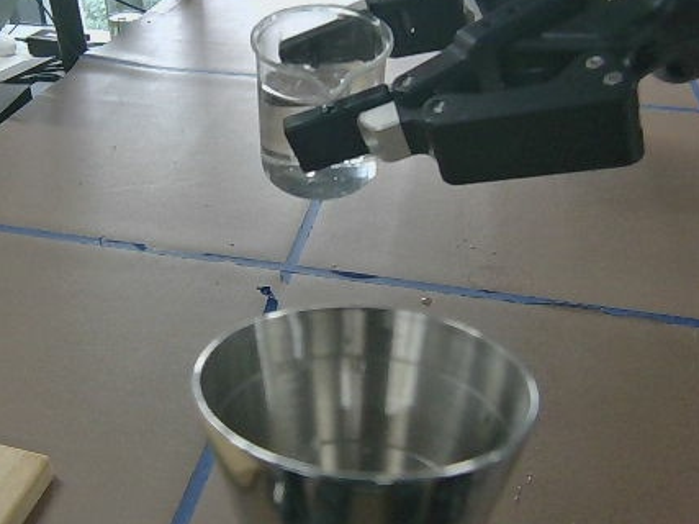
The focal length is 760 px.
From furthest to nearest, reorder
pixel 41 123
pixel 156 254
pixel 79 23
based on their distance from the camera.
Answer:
pixel 79 23, pixel 41 123, pixel 156 254

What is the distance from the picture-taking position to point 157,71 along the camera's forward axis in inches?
39.15

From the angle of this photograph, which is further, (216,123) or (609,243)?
(216,123)

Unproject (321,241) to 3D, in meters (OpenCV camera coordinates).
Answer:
(-0.025, -0.018, 0.678)

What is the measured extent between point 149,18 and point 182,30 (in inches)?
3.25

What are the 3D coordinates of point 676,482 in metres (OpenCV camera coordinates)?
(0.194, 0.130, 0.478)

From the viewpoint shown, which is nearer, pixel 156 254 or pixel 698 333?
pixel 698 333

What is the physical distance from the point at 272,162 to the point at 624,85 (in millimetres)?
141

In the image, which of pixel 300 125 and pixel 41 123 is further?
pixel 41 123

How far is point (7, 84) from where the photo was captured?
1.040m

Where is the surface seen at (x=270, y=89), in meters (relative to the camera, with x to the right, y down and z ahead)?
(-0.031, -0.067, 0.292)

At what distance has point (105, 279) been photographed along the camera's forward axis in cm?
62.5

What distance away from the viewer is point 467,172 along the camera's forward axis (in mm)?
265

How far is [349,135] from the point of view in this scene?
0.285 metres

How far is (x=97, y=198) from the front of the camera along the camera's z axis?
72.6 centimetres

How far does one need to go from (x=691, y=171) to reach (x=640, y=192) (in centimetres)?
7.6

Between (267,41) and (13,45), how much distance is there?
1.114 meters

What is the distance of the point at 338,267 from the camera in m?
0.646

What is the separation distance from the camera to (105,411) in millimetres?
507

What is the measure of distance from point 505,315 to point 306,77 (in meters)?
0.359

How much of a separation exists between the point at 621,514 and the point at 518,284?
21.7 cm

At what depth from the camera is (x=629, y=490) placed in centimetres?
47.3

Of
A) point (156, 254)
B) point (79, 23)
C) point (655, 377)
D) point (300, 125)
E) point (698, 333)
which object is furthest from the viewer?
point (79, 23)
